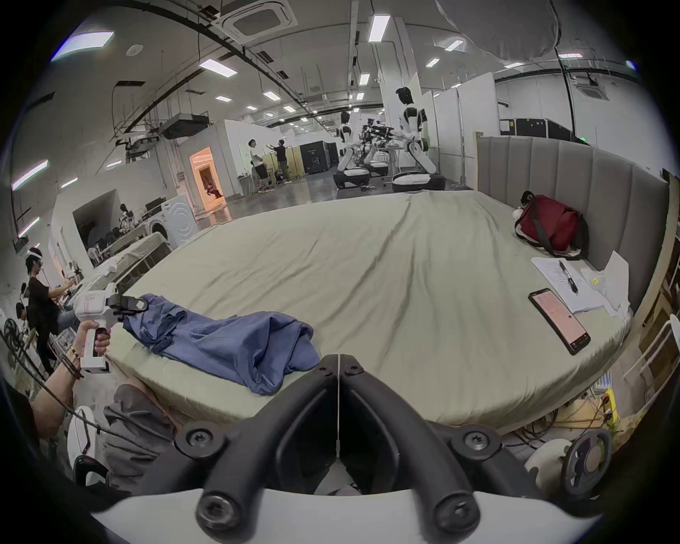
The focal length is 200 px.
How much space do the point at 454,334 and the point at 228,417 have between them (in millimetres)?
366

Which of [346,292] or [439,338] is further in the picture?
[346,292]

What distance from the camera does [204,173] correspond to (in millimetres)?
6029

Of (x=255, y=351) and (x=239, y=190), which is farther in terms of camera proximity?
(x=239, y=190)

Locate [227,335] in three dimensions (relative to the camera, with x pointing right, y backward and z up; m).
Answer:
(-0.188, -0.291, -0.105)

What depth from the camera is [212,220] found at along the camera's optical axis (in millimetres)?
4138

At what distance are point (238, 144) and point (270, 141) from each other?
129.6cm

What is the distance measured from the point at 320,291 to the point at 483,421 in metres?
0.379

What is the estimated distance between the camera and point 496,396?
17.6 cm

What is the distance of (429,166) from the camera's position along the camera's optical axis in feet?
7.256

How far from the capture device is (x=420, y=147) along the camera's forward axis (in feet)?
6.922

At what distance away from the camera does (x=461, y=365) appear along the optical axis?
0.230 m

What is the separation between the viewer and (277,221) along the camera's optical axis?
3.172ft

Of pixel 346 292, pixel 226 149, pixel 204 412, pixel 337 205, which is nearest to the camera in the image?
pixel 204 412

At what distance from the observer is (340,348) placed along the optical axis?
0.977 ft

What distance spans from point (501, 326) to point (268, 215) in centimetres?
120.7

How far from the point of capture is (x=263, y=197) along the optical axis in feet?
16.413

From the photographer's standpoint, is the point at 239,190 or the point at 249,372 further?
the point at 239,190

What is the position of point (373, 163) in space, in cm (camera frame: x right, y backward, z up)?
(83.9, -449.3, 272.3)

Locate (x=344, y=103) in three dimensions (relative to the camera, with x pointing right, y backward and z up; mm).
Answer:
(163, -5863, 6374)

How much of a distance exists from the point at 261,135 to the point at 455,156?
698.0 cm

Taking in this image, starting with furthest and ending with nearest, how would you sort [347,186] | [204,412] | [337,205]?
1. [347,186]
2. [337,205]
3. [204,412]

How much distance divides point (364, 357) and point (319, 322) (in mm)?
110
